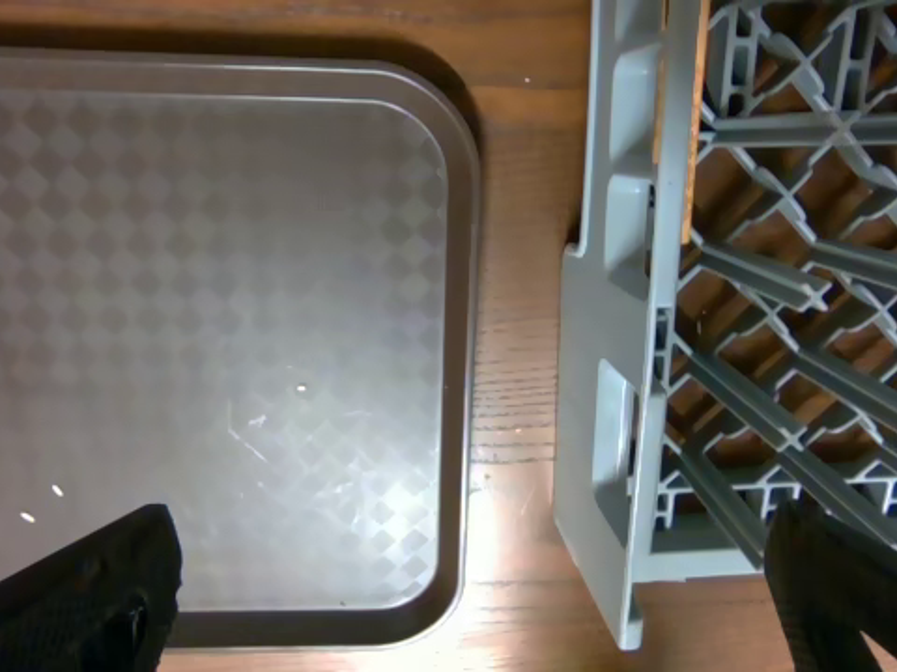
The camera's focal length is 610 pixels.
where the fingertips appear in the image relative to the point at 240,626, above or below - Above.
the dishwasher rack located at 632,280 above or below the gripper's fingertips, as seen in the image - Above.
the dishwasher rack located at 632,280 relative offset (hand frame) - Right by 60 millimetres, then up by 1 millimetre, then forward by 127 millimetres.
